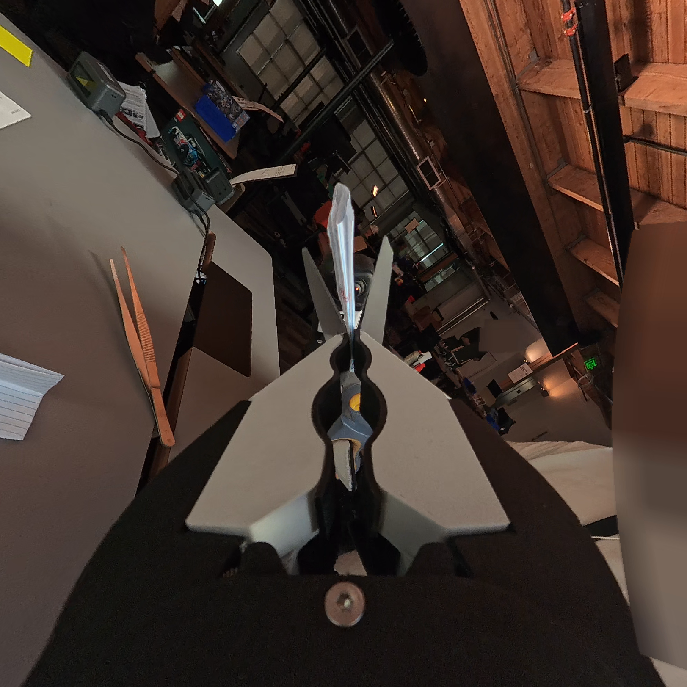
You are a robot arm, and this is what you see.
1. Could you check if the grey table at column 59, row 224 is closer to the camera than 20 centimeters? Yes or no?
no
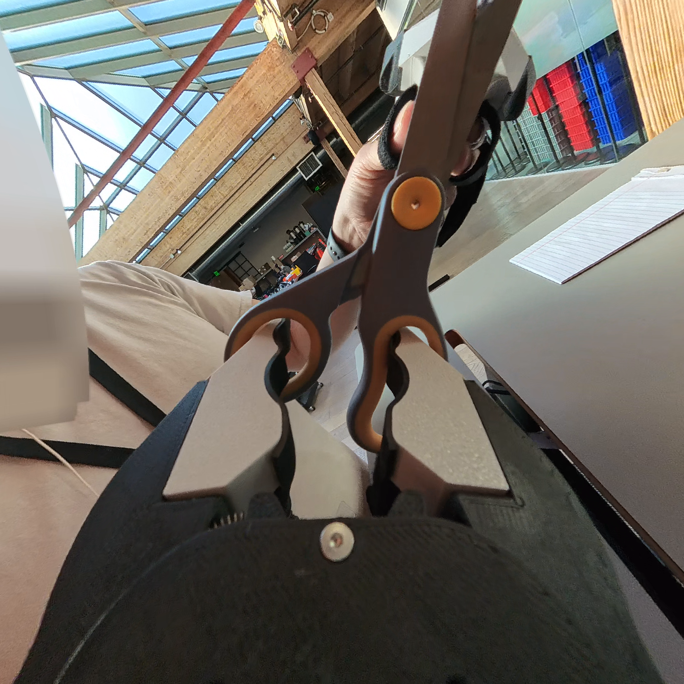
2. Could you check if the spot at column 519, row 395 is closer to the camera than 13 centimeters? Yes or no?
no
